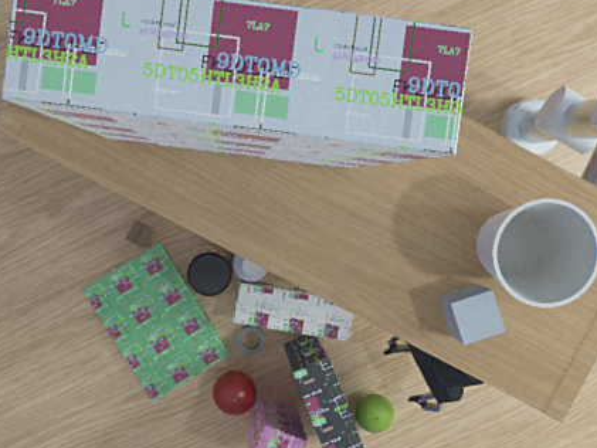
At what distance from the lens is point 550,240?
0.652 metres

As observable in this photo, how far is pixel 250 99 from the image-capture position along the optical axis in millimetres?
336

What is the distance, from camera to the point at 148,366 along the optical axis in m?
1.371

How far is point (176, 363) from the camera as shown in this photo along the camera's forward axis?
1376mm

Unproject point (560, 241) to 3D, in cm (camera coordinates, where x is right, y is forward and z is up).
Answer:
(20.8, 63.8, -1.4)

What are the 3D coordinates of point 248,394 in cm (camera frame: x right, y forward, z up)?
(-8.6, 133.8, -29.3)

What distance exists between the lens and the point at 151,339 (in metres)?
1.369

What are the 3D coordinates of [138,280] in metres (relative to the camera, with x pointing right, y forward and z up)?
(-0.283, 1.362, -0.099)

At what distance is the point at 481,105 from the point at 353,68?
1.126m

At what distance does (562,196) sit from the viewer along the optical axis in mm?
669

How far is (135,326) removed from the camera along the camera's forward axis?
136.6 centimetres

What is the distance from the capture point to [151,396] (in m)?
1.375

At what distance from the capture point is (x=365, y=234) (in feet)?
2.152
